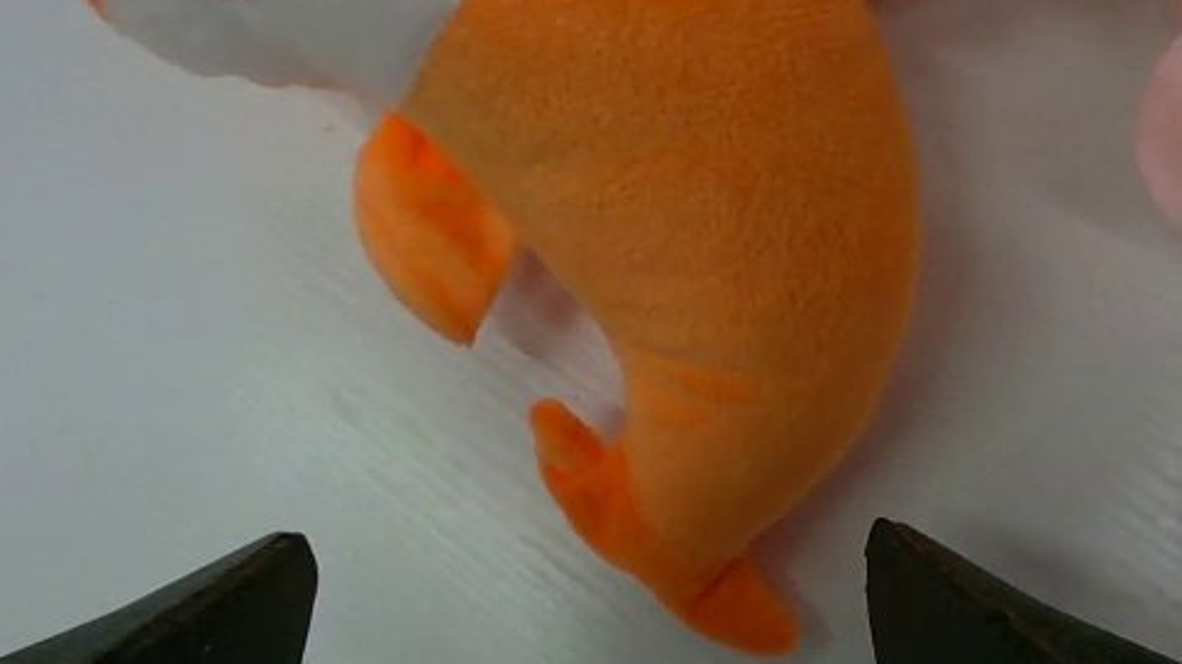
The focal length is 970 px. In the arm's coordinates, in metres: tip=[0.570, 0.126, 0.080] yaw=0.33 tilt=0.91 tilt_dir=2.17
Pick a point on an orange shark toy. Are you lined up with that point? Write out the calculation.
Orange shark toy: at (611, 37)
Where the gripper would land if lowered straight down: (633, 531)
Error right in the picture ≈ 0.013 m (measured in the arm's xy plane; from this camera angle, the point appears left of the landing spot)
Error up in the picture ≈ 0.069 m
Picture right, in the arm's axes = (cos(yaw), sin(yaw)) = (cos(0.33), sin(0.33)) = (0.946, 0.324)
Picture up, in the arm's axes = (-sin(yaw), cos(yaw)) = (-0.324, 0.946)
Move = error right · picture right + error up · picture up = 0.013 · (0.946, 0.324) + 0.069 · (-0.324, 0.946) = (-0.010, 0.069) m
Goal = tip + move = (0.570, 0.126) + (-0.010, 0.069) = (0.560, 0.195) m
Distance to move = √((-0.010)² + 0.069²) = 0.070 m
Lined up (within 0.02 m)? 0.070 ≥ 0.02, so no
